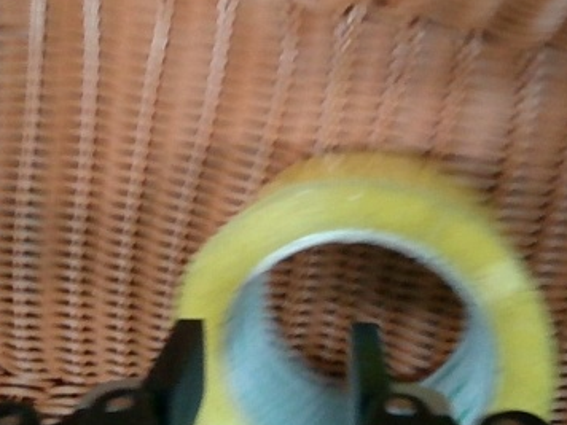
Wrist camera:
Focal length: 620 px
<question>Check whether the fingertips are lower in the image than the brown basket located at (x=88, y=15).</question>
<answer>Yes.</answer>
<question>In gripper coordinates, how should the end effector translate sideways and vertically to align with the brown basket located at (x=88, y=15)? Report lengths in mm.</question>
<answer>Move 73 millimetres left and 104 millimetres up.</answer>
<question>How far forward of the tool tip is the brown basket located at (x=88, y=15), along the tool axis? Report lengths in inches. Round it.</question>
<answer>Around 3 inches forward.</answer>
